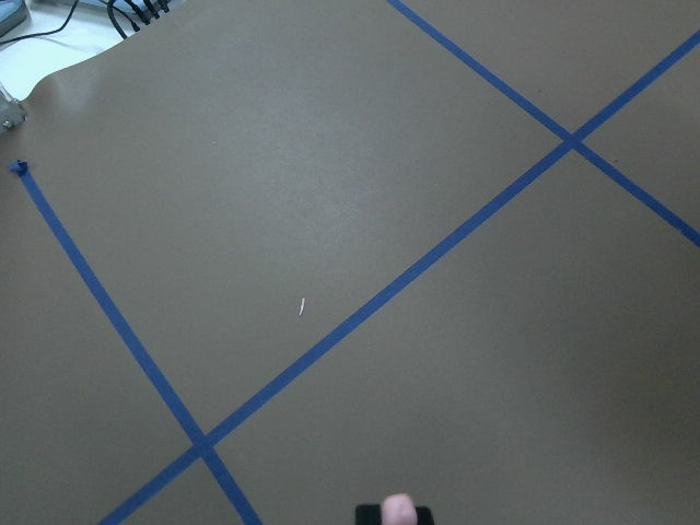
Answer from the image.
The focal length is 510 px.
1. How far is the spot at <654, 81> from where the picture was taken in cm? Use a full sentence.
Along the camera's viewing axis, the spot at <654, 81> is 46.1 centimeters out.
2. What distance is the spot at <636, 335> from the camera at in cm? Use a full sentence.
The image puts the spot at <636, 335> at a depth of 37.4 centimeters.
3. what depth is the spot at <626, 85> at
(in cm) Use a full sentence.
Along the camera's viewing axis, the spot at <626, 85> is 46.1 centimeters out.
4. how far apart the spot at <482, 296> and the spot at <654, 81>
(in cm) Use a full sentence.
The spot at <482, 296> and the spot at <654, 81> sit about 26.8 centimeters from each other.
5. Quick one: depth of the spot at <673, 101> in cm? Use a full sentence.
The spot at <673, 101> has a depth from the camera of 45.1 centimeters.
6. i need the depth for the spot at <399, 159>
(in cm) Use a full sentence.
In camera coordinates, the spot at <399, 159> has a depth of 45.2 centimeters.
